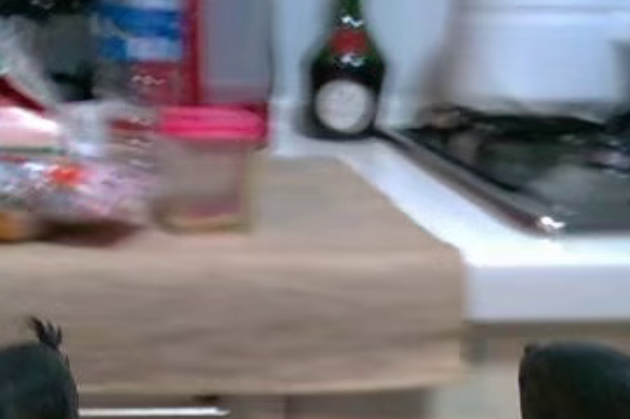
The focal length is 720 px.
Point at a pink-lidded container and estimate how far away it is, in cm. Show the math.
Location: (207, 148)
Edges: (158, 167), (254, 170)
Size in pixels = √((254 - 158)² + (170 - 167)²) = 96 px
Actual size ≈ 5.3 cm
Depth = focal length × actual size / size in pixels = 720 × 5.3 / 96 = 39.8 cm
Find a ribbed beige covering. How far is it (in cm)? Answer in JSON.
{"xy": [335, 296], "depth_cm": 36.5}
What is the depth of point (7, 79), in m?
0.415
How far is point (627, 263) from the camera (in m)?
0.383
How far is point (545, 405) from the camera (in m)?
0.095
